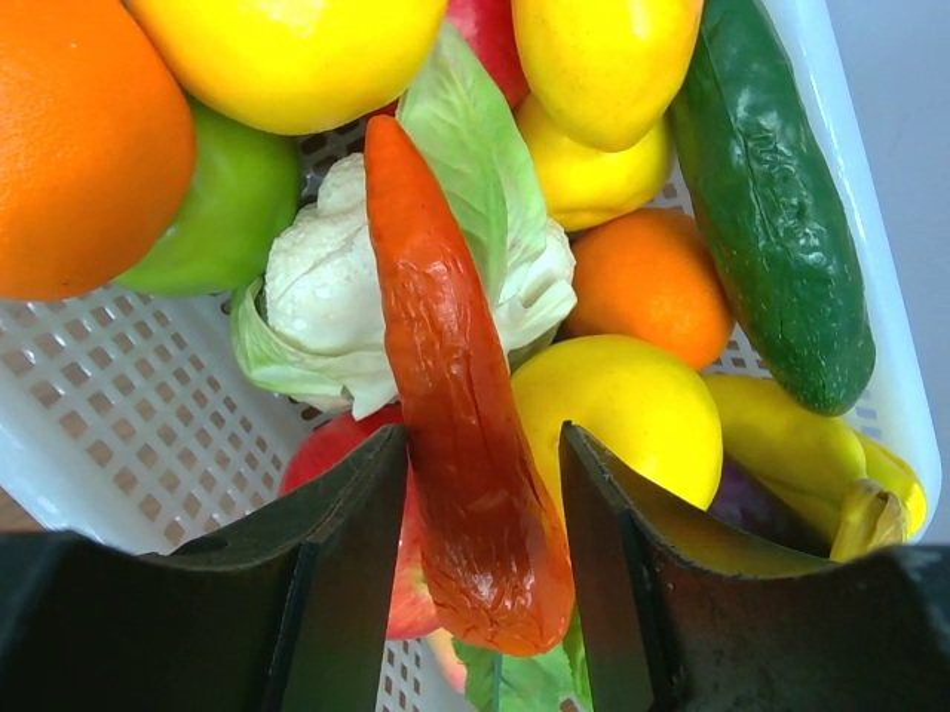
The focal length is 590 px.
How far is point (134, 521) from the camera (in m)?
0.16
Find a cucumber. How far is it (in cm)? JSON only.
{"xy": [766, 200], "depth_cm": 18.1}
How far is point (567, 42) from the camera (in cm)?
14.3
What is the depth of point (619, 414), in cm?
17.0
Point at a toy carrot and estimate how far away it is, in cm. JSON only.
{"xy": [496, 562], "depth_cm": 14.7}
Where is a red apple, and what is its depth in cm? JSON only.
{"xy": [413, 619], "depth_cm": 18.4}
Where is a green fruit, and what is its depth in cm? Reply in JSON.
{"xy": [242, 200], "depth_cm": 16.8}
